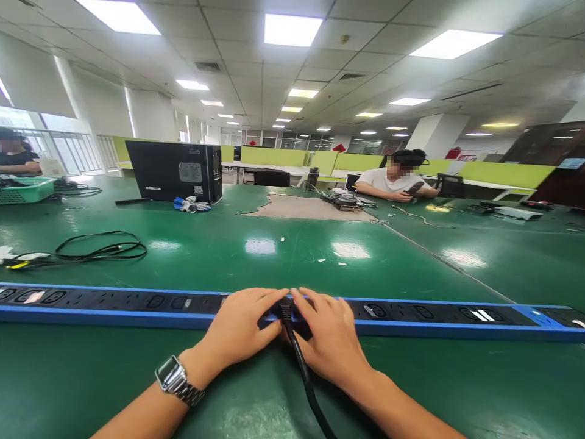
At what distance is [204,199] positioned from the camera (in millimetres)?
947

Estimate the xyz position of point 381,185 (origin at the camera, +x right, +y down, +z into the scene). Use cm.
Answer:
(76.8, -40.5, 189.7)

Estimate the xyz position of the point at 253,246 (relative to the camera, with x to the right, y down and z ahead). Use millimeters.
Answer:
(-125, 113, 589)

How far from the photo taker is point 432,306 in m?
0.402

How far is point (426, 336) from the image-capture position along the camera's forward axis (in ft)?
1.144

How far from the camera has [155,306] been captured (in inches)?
10.75

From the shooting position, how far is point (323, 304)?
1.008ft

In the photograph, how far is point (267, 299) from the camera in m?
0.278

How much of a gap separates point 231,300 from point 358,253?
474mm

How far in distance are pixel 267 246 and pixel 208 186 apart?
56.4cm

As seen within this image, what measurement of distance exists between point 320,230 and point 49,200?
53.23 inches

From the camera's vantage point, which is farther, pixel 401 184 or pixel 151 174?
pixel 401 184

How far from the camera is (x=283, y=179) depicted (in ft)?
7.229

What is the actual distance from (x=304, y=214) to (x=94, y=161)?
6023 millimetres

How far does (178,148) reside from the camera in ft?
2.635

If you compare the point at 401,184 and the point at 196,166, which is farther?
the point at 401,184

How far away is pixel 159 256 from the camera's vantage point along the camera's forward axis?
466 millimetres

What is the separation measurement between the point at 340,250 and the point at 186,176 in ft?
2.696

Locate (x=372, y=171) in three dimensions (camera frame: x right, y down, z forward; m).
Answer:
(0.677, -0.550, 1.835)

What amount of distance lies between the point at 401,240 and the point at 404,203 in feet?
3.317
